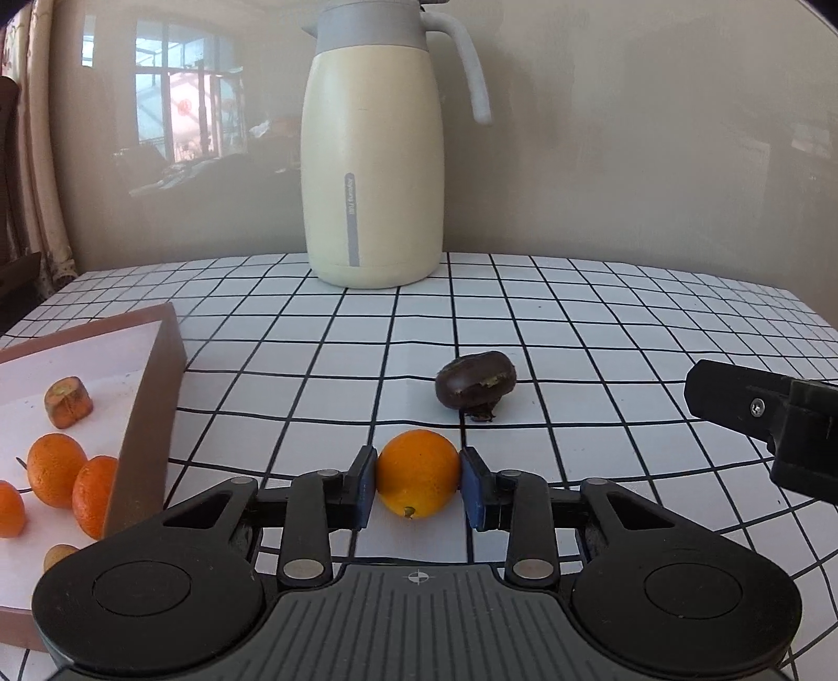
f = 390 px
1. Depth reading at the dark brown fruit at x=475, y=379?
about 18.6 centimetres
2. Depth reading at the cream thermos jug at x=375, y=157?
about 27.2 centimetres
3. How wide is the dark brown fruit at x=475, y=379 from the gripper's point of view?
about 3.1 centimetres
4. I'd like to know the distance between the dark brown fruit at x=475, y=379 and the cream thermos jug at x=375, y=157.
about 19.6 centimetres
